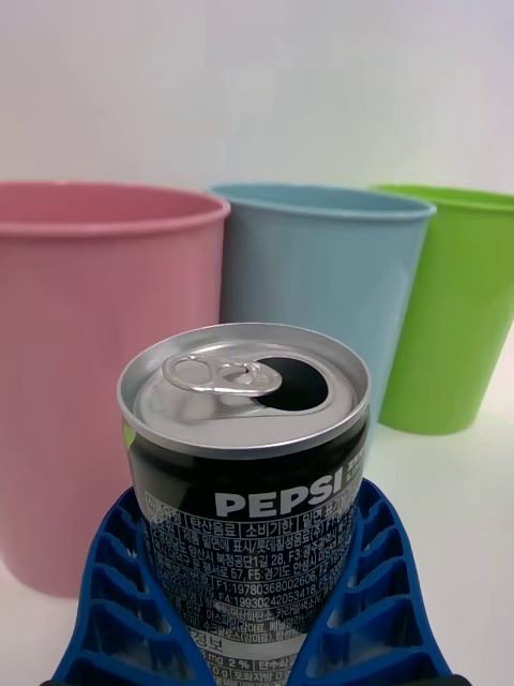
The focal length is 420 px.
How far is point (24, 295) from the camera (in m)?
0.168
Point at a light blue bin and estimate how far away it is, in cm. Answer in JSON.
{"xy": [356, 270], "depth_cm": 25.4}
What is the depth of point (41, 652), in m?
0.229
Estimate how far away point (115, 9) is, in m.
0.277
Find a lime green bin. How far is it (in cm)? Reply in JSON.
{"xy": [460, 306], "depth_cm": 36.4}
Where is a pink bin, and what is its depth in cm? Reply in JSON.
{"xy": [77, 286], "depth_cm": 17.1}
